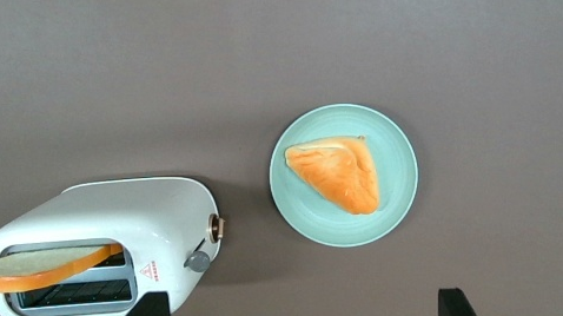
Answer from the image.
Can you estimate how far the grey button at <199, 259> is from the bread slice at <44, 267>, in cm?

14.8 centimetres.

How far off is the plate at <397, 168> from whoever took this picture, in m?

0.625 metres.

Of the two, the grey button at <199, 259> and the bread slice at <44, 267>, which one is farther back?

The grey button.

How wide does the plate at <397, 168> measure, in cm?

20.2 centimetres.

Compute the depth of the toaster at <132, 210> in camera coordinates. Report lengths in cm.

50.3 centimetres.

